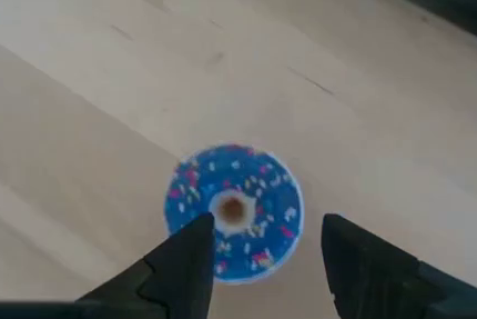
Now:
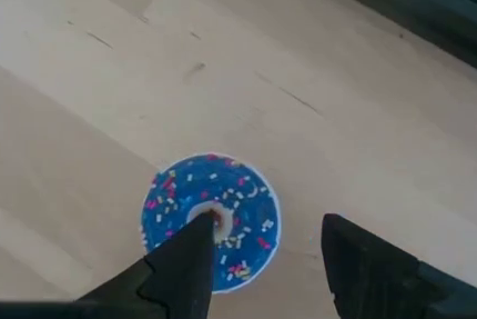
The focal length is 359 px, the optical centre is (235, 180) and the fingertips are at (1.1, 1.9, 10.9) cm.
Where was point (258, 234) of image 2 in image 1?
[281, 223]
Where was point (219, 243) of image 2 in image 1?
[241, 232]
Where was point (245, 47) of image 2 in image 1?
[266, 35]
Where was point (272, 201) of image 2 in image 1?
[294, 190]
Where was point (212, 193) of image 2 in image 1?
[234, 182]
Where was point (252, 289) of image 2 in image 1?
[274, 279]
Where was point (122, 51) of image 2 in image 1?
[143, 42]
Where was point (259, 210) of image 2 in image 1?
[281, 198]
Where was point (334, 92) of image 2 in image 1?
[355, 78]
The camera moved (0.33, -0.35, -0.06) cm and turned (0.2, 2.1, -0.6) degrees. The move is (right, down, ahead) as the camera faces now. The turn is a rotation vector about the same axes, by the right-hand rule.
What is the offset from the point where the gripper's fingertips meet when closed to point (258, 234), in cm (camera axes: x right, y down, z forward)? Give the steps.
In image 1: (281, 223)
Lens distortion: small
Without the rotation = (281, 223) rotated by (-0.2, -2.1, 0.6) degrees = (267, 225)
Shift in x = 267 - 258 = 9 px, too small to triangulate
Depth: about 12.0 cm
Right of the camera = (x - centre x) * depth / focal length = (258 - 235) * 12.0 / 359 = 0.8 cm
Down from the camera = (y - centre y) * depth / focal length = (234 - 180) * 12.0 / 359 = 1.8 cm
Offset = (right, down, depth) - fingertips = (0.8, 1.8, 12.0) - (1.1, 1.9, 10.9) = (-0.3, -0.1, 1.1) cm
If I closed now, would that point be between the fingertips? maybe
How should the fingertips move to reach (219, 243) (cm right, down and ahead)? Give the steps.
In image 1: (241, 232)
Lens distortion: small
Without the rotation = (241, 232) rotated by (-0.2, -2.1, 0.6) degrees = (227, 233)
Shift in y = 233 - 243 = -10 px
Pixels from centre = 233 - 180 = 53 px
Depth = (focal length * move down - pixels from centre * move ahead) / shift = (359 * (-0.35) - 53 * (-0.06)) / (-10) = (-125.65 - (-3.18)) / (-10) = -122.47 / (-10) = 12.2 cm
Right of the camera = (x - centre x) * depth / focal length = (219 - 235) * 12.2 / 359 = -0.5 cm
Down from the camera = (y - centre y) * depth / focal length = (243 - 180) * 12.2 / 359 = 2.1 cm
Offset = (right, down, depth) - fingertips = (-0.5, 2.1, 12.2) - (1.1, 1.9, 10.9) = (-1.6, 0.2, 1.3) cm
If I closed now, would that point be between the fingertips? maybe
